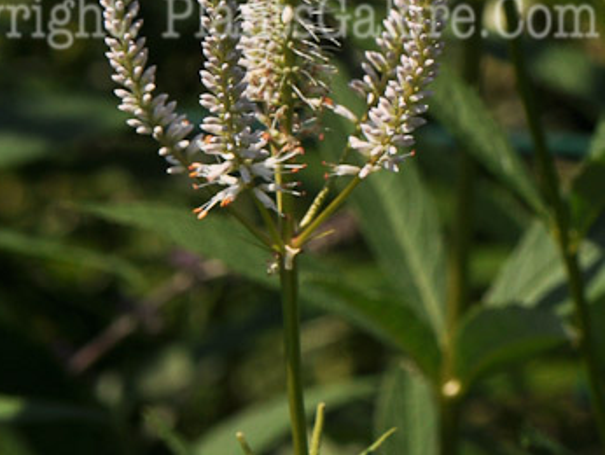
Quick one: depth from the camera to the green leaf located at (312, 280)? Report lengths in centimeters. 53.8
